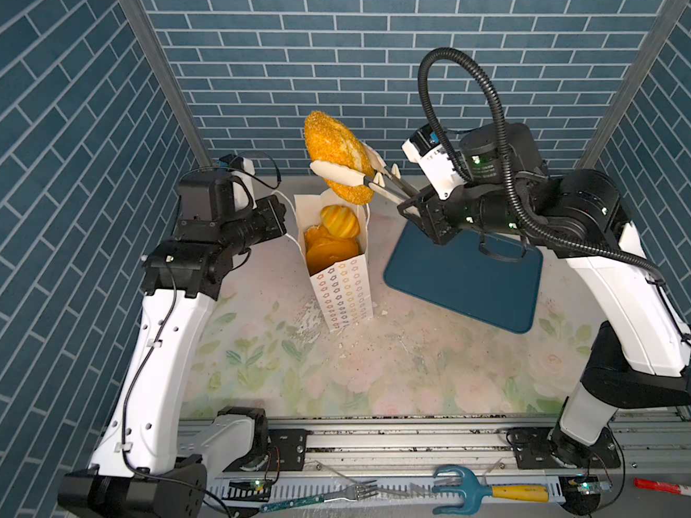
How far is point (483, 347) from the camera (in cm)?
89.2
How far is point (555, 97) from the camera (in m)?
1.060
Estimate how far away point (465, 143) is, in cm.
41.1
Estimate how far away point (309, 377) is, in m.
0.848
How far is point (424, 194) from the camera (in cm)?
49.8
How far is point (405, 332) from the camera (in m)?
0.917
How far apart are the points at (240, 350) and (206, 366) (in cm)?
7.7
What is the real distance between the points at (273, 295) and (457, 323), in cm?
46.7
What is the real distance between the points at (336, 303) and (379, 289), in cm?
21.0
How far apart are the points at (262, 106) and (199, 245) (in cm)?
71.0
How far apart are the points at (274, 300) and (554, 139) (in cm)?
94.5
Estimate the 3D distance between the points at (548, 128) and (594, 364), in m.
0.817
